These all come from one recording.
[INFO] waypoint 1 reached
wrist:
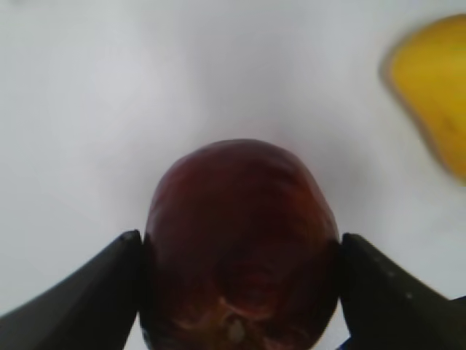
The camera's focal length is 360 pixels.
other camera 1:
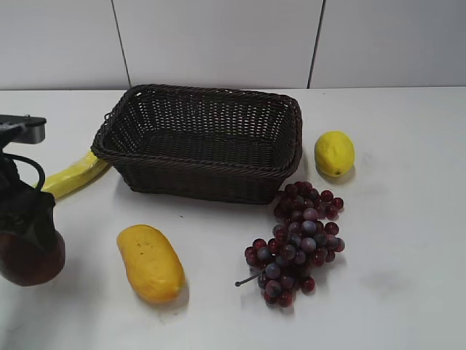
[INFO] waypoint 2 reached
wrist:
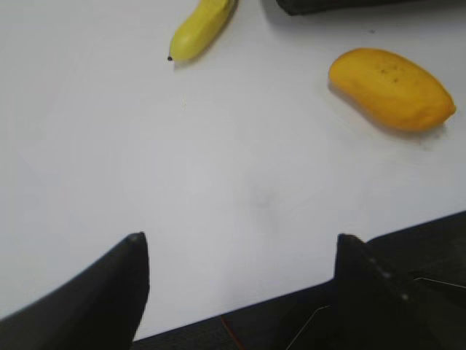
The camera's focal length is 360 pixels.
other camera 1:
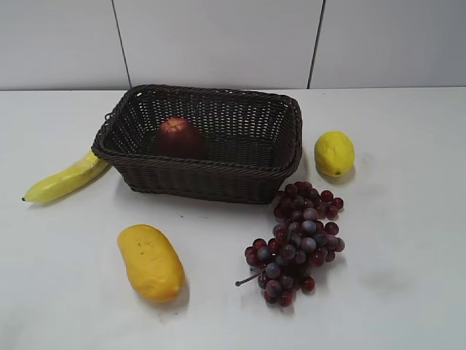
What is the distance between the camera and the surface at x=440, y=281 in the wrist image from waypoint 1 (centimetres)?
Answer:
22.1cm.
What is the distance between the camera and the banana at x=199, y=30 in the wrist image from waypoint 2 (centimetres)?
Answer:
43.0cm.
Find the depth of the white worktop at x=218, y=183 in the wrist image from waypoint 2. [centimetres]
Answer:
40.4cm.
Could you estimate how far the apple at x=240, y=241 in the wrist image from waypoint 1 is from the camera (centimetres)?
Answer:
9.4cm.
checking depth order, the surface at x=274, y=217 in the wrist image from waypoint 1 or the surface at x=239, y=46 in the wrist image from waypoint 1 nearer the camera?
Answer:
The surface at x=274, y=217 in the wrist image from waypoint 1.
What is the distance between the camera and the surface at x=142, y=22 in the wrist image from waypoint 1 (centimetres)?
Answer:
15.9cm.
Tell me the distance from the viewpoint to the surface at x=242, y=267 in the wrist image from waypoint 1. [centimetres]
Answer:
9.1cm.
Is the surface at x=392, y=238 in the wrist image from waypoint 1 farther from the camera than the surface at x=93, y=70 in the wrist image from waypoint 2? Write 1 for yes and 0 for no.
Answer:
0
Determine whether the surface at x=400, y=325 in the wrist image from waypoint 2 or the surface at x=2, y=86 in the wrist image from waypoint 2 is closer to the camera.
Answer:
The surface at x=400, y=325 in the wrist image from waypoint 2.
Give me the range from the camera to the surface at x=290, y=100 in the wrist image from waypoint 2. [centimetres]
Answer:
43.7cm.
